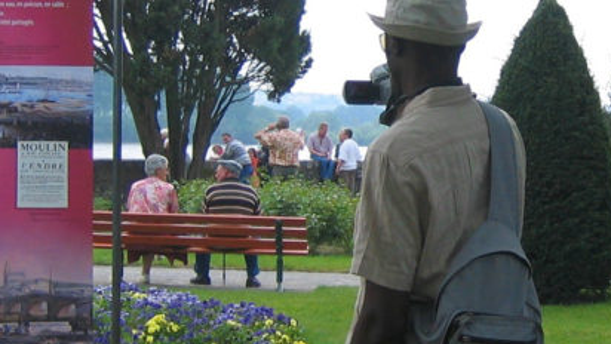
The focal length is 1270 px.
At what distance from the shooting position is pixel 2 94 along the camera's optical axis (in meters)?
5.75

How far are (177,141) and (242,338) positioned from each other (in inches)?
925

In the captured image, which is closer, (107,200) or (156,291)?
(156,291)

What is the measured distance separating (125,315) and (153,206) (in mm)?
4862

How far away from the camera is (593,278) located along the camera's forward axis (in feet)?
44.6

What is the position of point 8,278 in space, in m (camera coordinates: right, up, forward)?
(-1.31, -0.47, 5.78)

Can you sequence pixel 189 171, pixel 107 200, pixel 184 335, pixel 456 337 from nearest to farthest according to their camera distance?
pixel 456 337
pixel 184 335
pixel 107 200
pixel 189 171

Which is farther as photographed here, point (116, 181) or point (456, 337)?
point (116, 181)

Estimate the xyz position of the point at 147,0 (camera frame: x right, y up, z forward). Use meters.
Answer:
(-3.98, 4.34, 32.87)

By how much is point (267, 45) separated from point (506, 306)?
1223 inches

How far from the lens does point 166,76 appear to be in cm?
3231

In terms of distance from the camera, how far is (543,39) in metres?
14.0

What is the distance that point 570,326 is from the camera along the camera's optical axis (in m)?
11.9

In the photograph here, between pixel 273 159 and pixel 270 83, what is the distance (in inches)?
279

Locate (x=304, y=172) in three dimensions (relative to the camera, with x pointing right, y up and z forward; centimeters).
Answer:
(-1, -2, 2877)

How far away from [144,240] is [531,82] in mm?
4607

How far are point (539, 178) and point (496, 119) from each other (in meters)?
10.4

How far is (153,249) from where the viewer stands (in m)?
14.4

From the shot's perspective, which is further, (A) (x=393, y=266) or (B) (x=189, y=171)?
(B) (x=189, y=171)

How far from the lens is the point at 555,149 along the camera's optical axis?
13.5 metres

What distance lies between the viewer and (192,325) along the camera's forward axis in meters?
10.4

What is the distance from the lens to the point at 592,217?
13.4m

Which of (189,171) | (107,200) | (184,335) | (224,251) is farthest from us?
(189,171)
